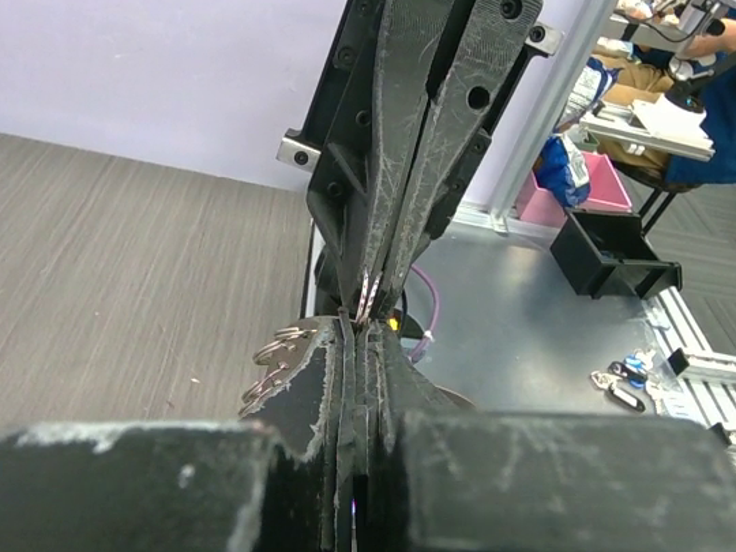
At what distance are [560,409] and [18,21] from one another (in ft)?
2.737

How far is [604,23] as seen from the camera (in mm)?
675

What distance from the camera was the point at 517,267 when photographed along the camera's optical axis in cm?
80.2

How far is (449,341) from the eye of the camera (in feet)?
2.180

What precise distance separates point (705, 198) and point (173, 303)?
3.324 metres

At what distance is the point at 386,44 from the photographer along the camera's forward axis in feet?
0.556

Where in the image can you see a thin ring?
(365, 299)

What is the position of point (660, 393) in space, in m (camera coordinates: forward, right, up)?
(0.682, 0.375, -0.150)

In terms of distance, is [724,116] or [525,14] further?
[724,116]

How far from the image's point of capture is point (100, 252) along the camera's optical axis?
0.635 metres

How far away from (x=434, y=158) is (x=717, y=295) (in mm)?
2694

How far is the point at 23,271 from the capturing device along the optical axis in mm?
589

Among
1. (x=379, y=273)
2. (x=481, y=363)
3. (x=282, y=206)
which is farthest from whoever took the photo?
(x=282, y=206)

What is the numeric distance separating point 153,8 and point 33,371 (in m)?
0.465

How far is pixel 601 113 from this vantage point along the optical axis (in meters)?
1.271

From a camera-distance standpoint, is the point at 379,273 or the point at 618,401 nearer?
the point at 379,273

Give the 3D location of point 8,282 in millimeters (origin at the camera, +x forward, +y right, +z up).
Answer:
(574, -389, -7)

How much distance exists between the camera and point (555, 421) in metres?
0.035
